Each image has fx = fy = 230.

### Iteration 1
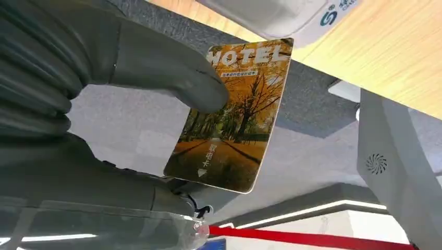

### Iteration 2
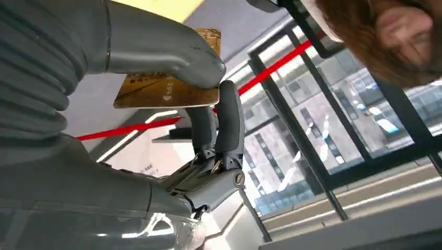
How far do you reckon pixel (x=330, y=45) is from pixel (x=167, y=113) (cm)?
268.8 cm
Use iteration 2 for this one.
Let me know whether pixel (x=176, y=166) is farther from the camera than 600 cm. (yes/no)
No
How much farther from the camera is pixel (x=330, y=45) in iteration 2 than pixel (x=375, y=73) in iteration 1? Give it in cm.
87.4 cm
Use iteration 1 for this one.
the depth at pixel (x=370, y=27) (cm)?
16.6 cm
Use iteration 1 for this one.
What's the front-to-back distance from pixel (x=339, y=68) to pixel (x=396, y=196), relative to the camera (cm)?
69.4 cm
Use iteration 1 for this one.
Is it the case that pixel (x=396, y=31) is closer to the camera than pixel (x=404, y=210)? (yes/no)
Yes
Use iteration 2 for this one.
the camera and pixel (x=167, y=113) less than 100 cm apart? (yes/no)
No
